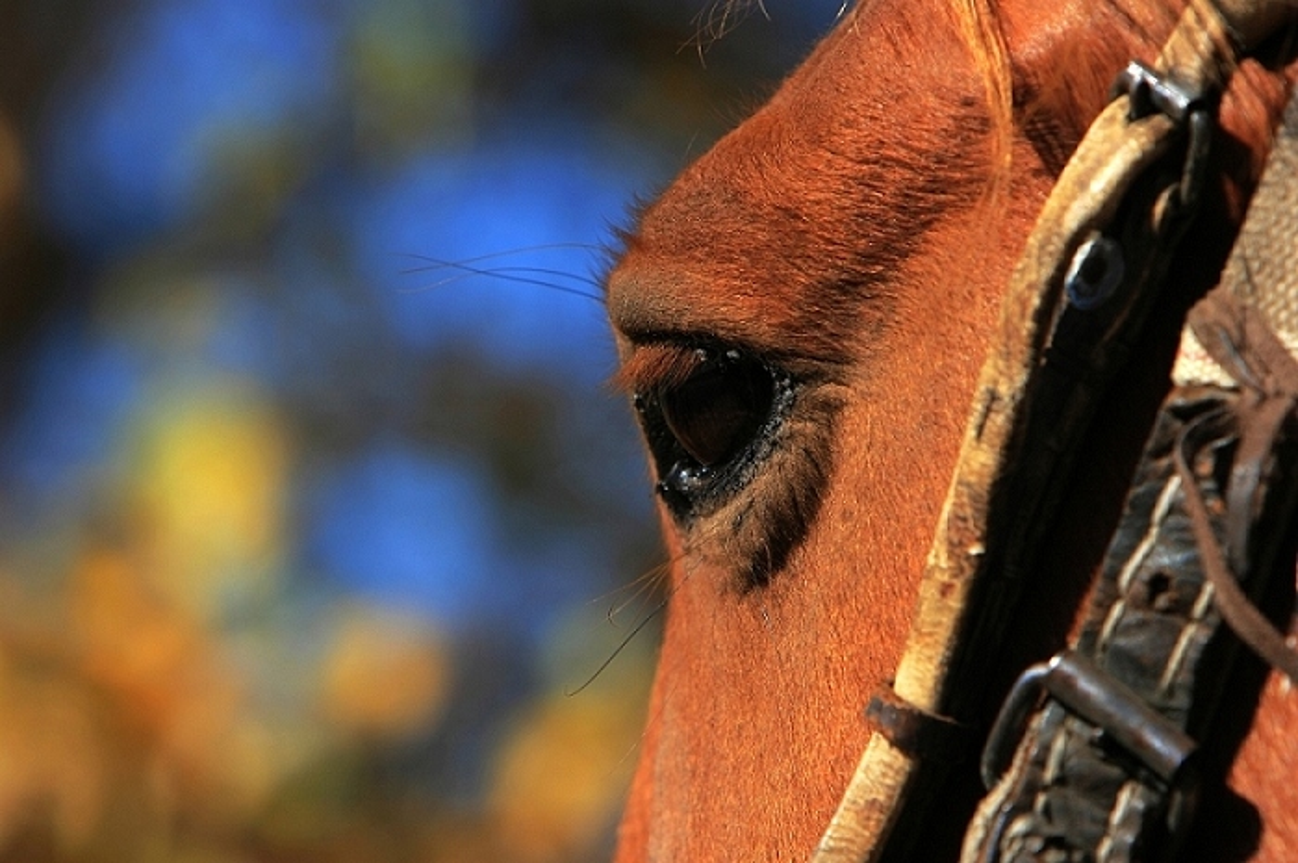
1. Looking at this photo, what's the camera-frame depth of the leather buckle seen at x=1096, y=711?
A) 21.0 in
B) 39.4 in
A
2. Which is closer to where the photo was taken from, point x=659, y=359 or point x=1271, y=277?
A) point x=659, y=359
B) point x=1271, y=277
B
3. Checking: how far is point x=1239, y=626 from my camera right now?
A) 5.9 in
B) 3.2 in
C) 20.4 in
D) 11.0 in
C
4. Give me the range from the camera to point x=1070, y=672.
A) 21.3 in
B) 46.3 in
A
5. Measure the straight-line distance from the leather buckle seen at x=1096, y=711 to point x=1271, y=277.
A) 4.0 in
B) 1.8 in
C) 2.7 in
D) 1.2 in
A
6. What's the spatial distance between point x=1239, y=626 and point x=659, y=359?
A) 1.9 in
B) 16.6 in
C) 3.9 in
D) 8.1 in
D
